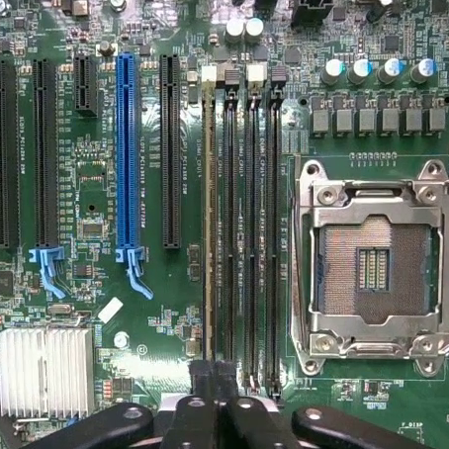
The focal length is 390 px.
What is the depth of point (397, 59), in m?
0.18
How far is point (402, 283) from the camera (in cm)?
18.3
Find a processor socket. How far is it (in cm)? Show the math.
Pixel: (377, 239)
Edge pixels: (374, 181), (374, 358)
Size in the image = 358 − 181 = 177 px
Actual size ≈ 8.3 cm
Depth = focal length × actual size ÷ size in the image = 390 × 8.3 ÷ 177 = 18.3 cm
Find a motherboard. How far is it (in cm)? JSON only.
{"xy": [219, 182], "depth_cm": 18.7}
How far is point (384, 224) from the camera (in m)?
0.18
